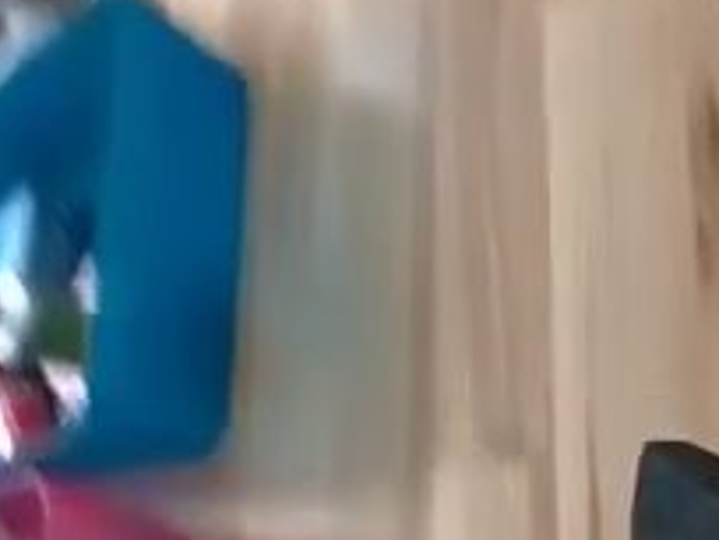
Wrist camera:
the spot at pixel (255,202) z-depth	0.456 meters.
the spot at pixel (438,12) depth from viewpoint	0.407 meters.
the spot at pixel (407,273) camera depth	0.381 meters.
depth to the spot at pixel (572,337)	0.325 meters.
the spot at pixel (653,245)-the spot at pixel (259,524) closer to camera	The spot at pixel (653,245).
the spot at pixel (149,499) camera distance	0.448 meters.
